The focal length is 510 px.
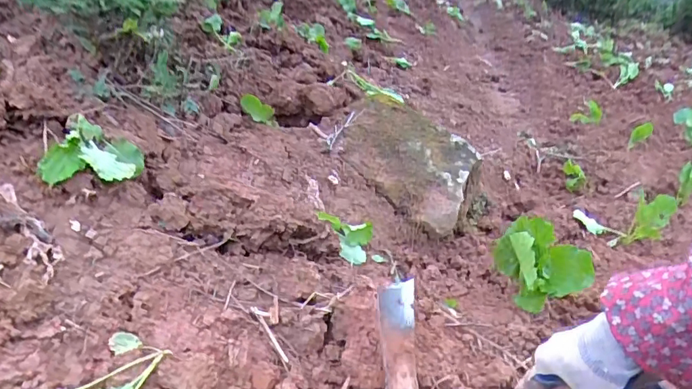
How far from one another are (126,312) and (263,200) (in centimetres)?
25.7

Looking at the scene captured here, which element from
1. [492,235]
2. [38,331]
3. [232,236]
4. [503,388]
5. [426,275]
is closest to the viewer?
[38,331]

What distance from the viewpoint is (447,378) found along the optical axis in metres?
0.679

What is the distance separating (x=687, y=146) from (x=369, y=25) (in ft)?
5.140

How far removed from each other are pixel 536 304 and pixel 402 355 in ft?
1.137

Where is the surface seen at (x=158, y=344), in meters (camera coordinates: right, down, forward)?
(-0.246, 0.197, 0.668)

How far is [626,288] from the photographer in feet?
1.377

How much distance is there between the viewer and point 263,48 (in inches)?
57.68

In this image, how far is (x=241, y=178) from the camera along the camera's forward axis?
96.6cm

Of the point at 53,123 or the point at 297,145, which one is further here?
the point at 297,145

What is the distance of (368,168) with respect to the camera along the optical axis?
1085mm

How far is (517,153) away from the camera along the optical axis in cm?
176.9

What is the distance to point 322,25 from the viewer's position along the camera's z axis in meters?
1.902

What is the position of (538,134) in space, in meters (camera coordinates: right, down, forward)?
(0.860, -0.267, 2.272)

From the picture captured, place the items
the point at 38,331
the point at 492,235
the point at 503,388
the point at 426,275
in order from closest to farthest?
the point at 38,331 < the point at 503,388 < the point at 426,275 < the point at 492,235

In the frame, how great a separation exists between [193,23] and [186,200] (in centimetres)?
72.7

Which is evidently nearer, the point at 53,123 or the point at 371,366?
the point at 371,366

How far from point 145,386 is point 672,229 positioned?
4.282ft

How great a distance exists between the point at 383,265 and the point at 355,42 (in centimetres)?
119.8

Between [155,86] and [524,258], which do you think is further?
[155,86]

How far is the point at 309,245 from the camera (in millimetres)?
836

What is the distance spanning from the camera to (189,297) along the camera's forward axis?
0.704 metres

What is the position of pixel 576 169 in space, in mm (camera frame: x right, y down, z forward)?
(754, -81, 1670)
